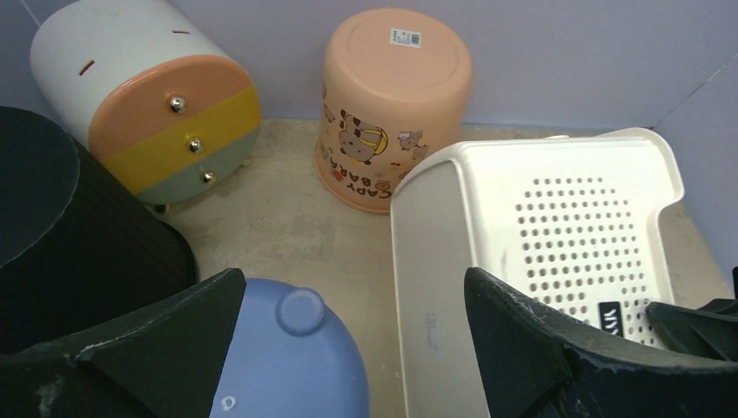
### Next: depth of the spot at (343,276) minus depth of the spot at (159,252). I need it in centimetres.
13.4 cm.

### From the camera, how far is the spot at (393,64)? I need it in centimetres.
48.4 cm.

### Which is farther out, the spot at (540,215) or the spot at (66,390)?
The spot at (540,215).

### How much greater is the camera distance to the spot at (252,173) than to the spot at (611,174)? I need it in centimetres.
35.1 cm.

